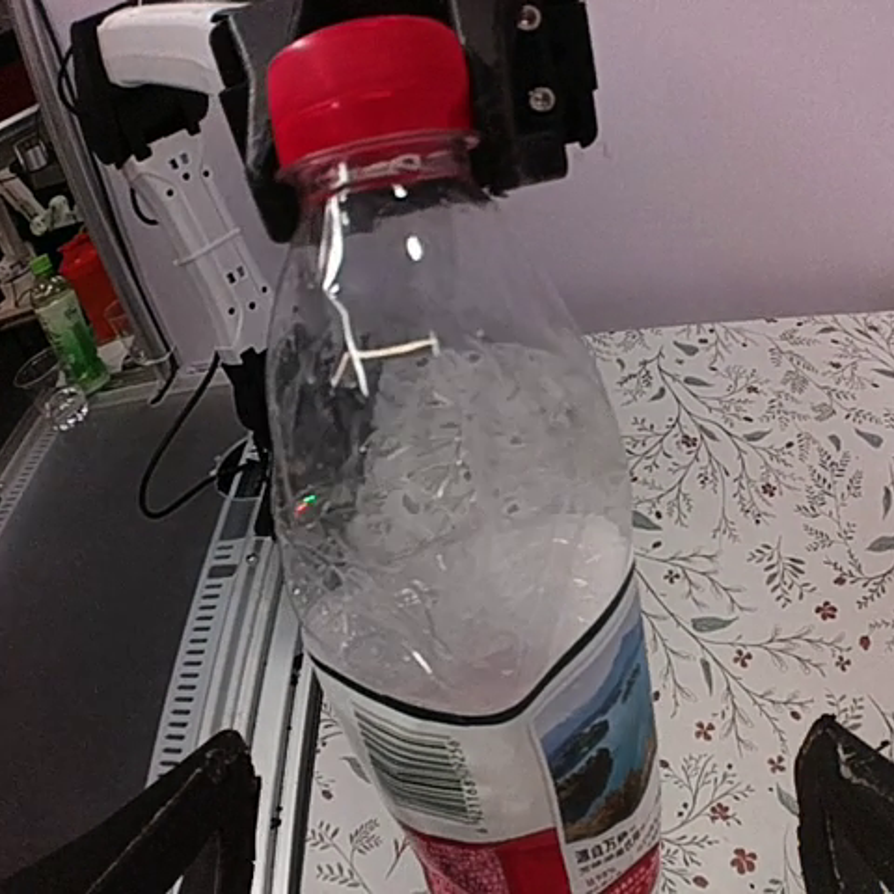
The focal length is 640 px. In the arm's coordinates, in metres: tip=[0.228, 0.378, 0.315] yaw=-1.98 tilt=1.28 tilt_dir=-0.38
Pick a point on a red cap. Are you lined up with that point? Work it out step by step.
Red cap: pixel (384, 75)
Where the gripper would land, going straight down: (524, 768)
Error right in the picture ≈ -0.008 m
Error up in the picture ≈ 0.054 m
Picture right, in the arm's axes = (cos(yaw), sin(yaw)) = (cos(-1.98), sin(-1.98)) = (-0.398, -0.917)
Picture up, in the arm's axes = (-sin(yaw), cos(yaw)) = (0.917, -0.398)
Move = error right × picture right + error up × picture up = -0.008 × (-0.398, -0.917) + 0.054 × (0.917, -0.398) = (0.053, -0.014) m
New position = tip + move = (0.228, 0.378) + (0.053, -0.014) = (0.281, 0.364) m
Length of the move = √(0.053² + (-0.014)²) = 0.055 m
Lined up (within 0.02 m)? 0.055 ≥ 0.02, so no
